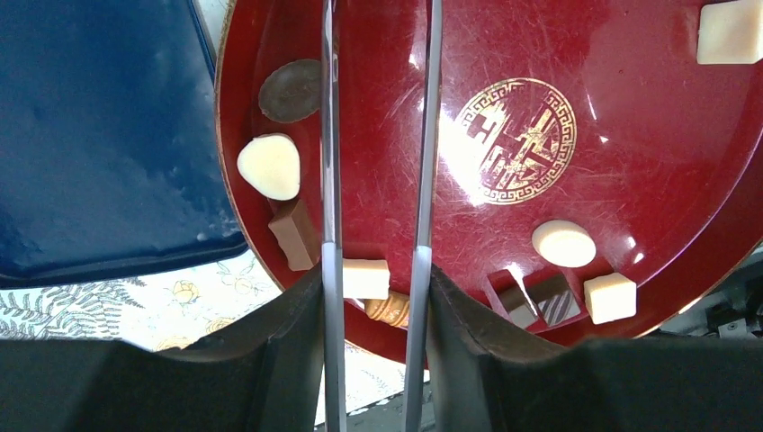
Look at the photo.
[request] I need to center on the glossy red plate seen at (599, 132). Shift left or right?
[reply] The glossy red plate seen at (599, 132)? right.
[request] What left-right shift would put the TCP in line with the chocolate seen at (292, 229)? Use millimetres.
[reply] Approximately 47 mm left.
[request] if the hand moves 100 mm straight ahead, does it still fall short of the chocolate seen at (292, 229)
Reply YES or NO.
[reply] NO
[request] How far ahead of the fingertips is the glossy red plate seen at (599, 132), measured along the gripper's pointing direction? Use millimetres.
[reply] It's 90 mm.
